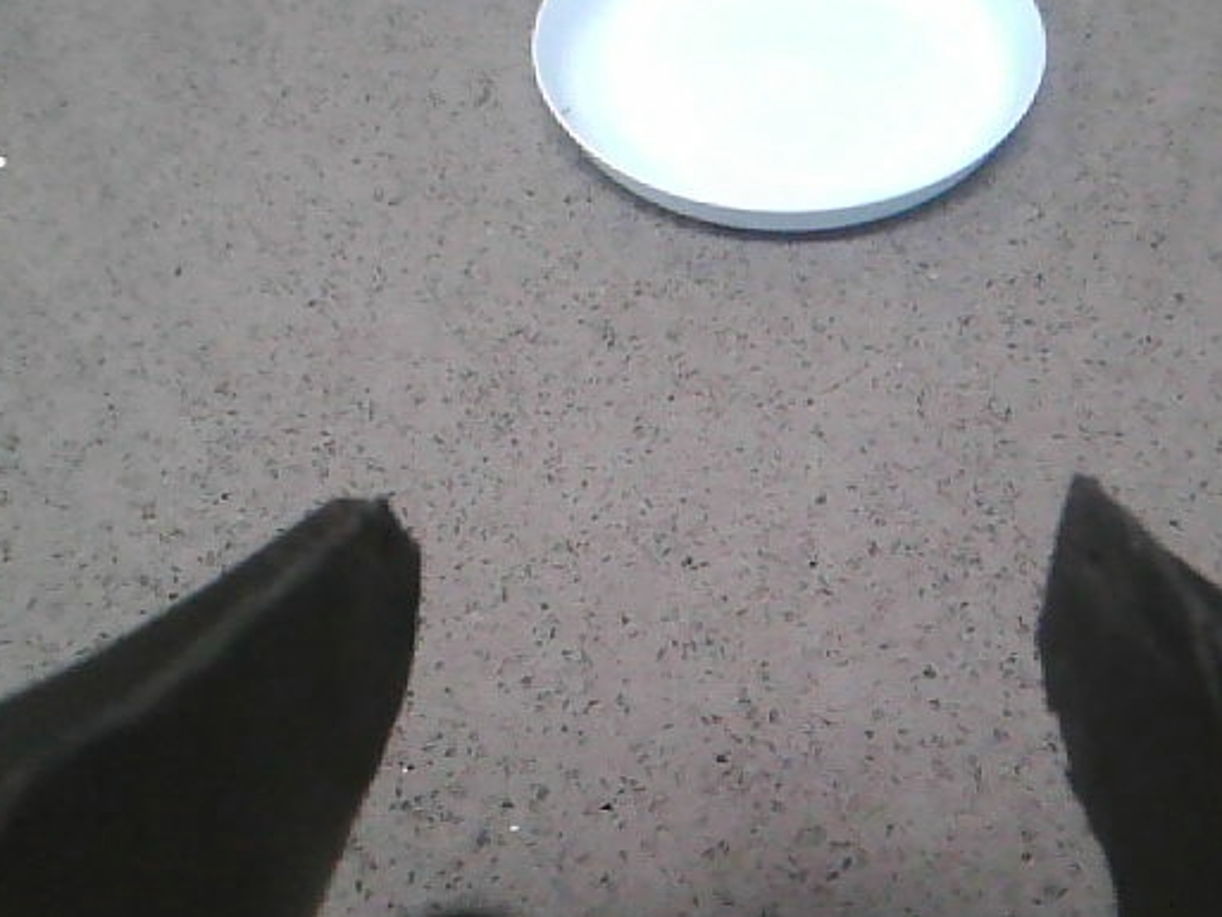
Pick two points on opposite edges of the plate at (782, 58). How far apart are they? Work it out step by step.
Physical size ≈ 18.1 cm
Edge pixels: (534, 59), (1044, 59)
Size in pixels = 1044 - 534 = 510 px
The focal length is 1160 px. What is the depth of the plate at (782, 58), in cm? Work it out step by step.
Depth = focal length × physical size / size in pixels = 1160 × 18.1 / 510 = 41.2 cm
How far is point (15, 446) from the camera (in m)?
0.34
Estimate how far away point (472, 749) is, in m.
0.28
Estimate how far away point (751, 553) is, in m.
0.31
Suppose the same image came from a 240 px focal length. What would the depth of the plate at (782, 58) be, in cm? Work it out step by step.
Depth = focal length × physical size / size in pixels = 240 × 18.1 / 510 = 8.5 cm
